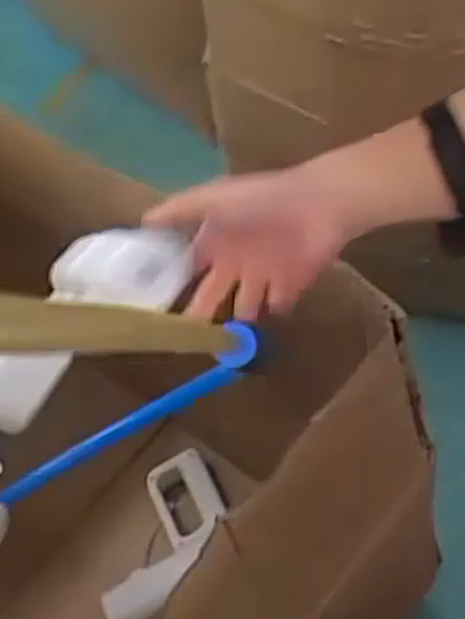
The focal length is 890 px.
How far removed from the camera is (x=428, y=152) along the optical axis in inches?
21.54

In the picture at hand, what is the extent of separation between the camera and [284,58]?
0.994 m

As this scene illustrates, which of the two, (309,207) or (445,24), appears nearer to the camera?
(309,207)

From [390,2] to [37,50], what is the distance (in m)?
1.309

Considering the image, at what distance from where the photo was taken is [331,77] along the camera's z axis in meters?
0.994

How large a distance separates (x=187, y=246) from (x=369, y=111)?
0.497 m

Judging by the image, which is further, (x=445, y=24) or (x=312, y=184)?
(x=445, y=24)

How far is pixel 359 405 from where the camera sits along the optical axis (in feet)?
2.066

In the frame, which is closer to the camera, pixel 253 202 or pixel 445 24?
pixel 253 202

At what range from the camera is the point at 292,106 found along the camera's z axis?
1.051 metres

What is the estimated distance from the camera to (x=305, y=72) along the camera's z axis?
3.273 feet

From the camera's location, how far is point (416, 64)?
0.961m

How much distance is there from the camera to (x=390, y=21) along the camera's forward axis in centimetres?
91.1

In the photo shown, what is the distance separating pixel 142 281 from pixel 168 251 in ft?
0.092

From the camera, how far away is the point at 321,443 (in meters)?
0.620

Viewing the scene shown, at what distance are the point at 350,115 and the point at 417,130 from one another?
0.510 metres

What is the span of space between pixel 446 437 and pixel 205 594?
1.855 ft

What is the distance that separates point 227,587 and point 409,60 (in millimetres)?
613

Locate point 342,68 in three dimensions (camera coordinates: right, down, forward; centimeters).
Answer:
(12.3, -26.7, 97.8)

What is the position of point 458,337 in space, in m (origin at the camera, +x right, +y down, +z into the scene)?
(0.319, 0.040, 1.235)

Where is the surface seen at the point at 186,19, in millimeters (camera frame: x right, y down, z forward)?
(-76, -488, 1506)
